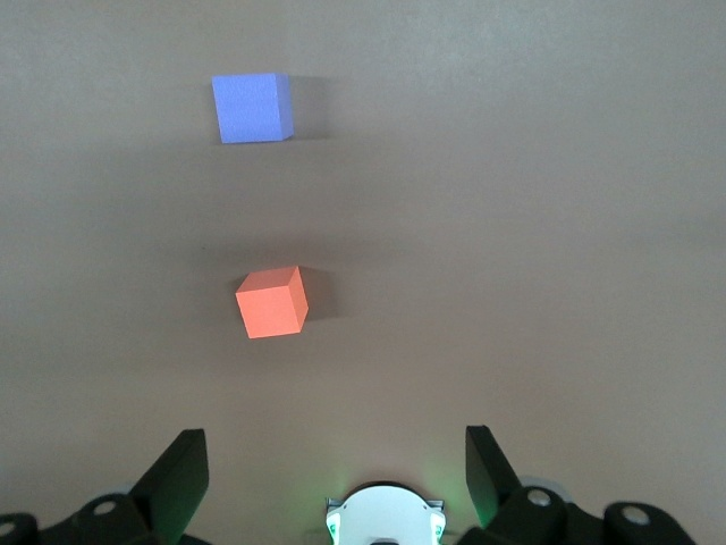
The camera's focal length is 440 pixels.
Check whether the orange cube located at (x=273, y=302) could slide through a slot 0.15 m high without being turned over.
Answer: Yes.
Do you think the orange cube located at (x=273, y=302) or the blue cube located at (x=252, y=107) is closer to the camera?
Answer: The blue cube.
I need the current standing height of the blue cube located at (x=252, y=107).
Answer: 0.062 m.
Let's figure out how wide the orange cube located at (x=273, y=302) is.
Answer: 0.077 m.
